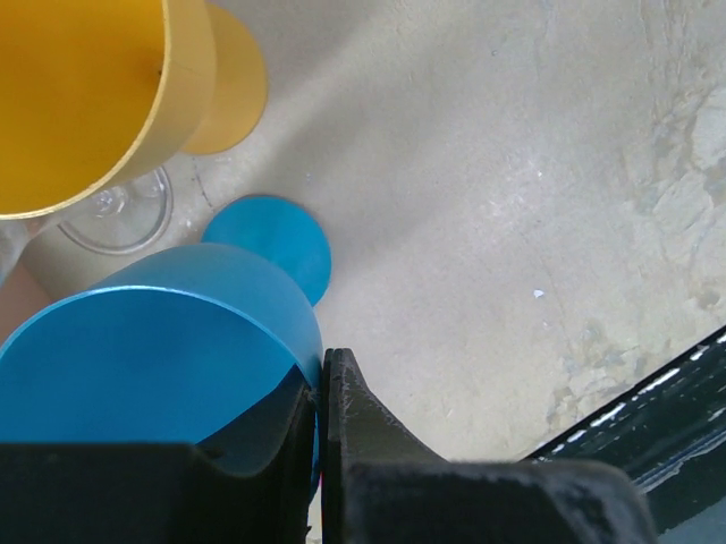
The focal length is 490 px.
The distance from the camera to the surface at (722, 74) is 26.2 cm.
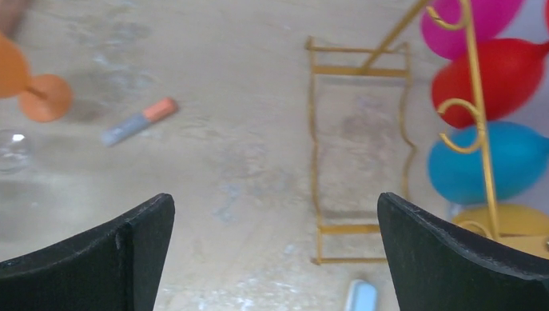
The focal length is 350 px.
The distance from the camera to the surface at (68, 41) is 54.0 cm.
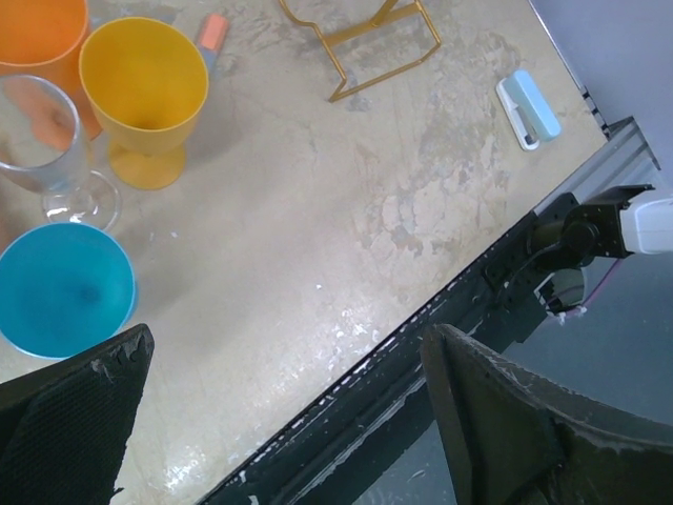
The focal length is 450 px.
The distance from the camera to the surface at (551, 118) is 61.1 cm.
